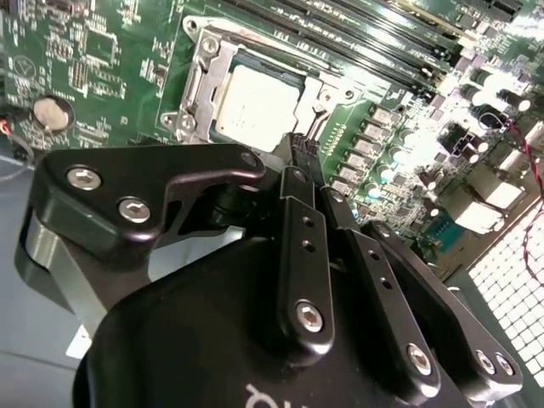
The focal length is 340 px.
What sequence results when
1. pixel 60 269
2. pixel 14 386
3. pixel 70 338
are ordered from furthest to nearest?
1. pixel 70 338
2. pixel 14 386
3. pixel 60 269

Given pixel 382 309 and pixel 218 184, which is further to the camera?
pixel 218 184

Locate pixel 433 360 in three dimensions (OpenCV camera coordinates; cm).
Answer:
(3.6, 3.5, 7.3)

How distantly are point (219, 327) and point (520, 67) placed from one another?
0.697 ft

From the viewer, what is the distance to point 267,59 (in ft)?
0.597

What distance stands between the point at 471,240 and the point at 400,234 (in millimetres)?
46

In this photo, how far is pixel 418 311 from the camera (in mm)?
105

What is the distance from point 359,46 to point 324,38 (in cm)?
1.9

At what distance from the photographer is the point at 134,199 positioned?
0.076 metres

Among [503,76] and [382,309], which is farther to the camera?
[503,76]

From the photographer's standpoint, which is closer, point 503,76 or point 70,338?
point 70,338

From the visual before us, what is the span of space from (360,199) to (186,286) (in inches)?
7.24

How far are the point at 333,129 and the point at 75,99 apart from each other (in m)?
0.157

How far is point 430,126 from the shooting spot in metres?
0.202

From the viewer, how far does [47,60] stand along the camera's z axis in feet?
0.620

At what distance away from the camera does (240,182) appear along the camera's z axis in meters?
0.110

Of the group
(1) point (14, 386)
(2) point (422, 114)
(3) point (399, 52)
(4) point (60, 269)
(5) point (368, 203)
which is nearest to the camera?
(4) point (60, 269)

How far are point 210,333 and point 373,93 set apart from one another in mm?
172

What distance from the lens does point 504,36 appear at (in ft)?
0.573

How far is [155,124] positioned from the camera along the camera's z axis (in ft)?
0.681

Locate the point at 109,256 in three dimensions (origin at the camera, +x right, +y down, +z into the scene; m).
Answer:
(-0.034, 0.011, 0.071)

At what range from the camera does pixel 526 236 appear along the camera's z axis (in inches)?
7.33

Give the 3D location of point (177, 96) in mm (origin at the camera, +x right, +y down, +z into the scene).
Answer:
(-55, -62, 198)
